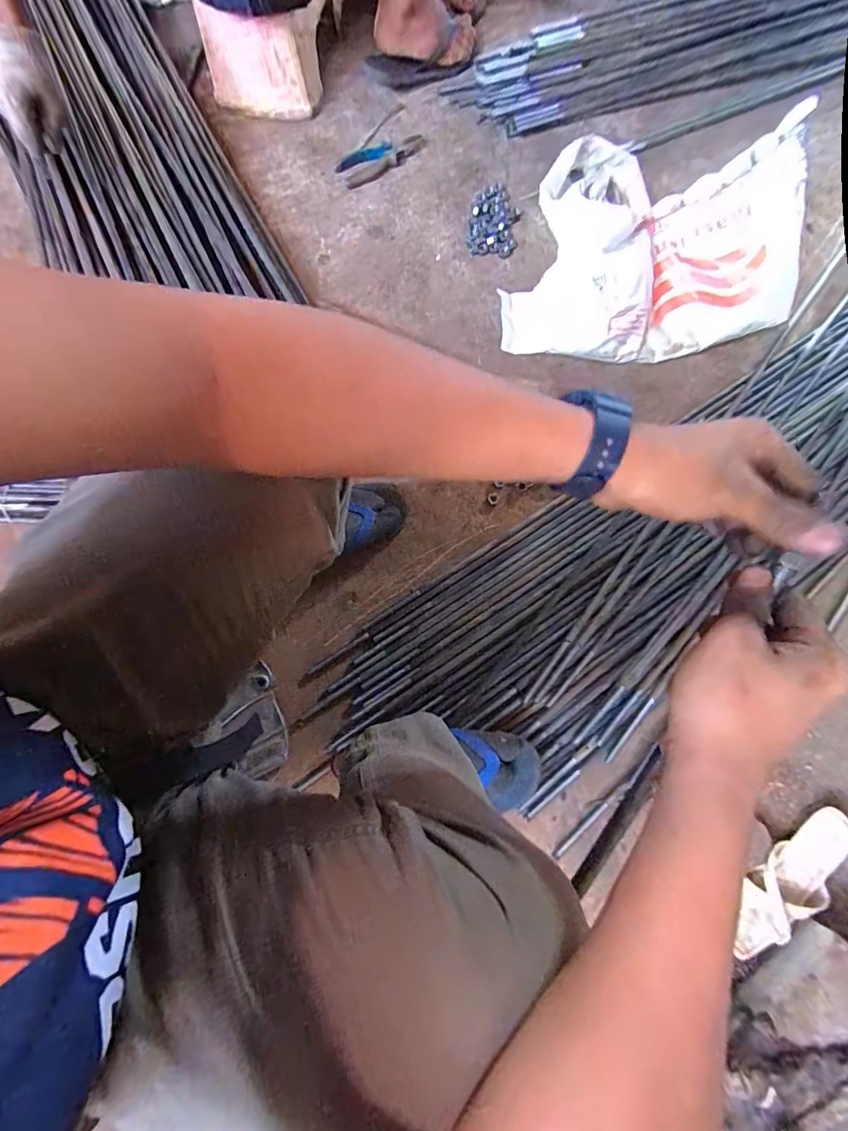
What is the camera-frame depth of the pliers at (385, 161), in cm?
88.7
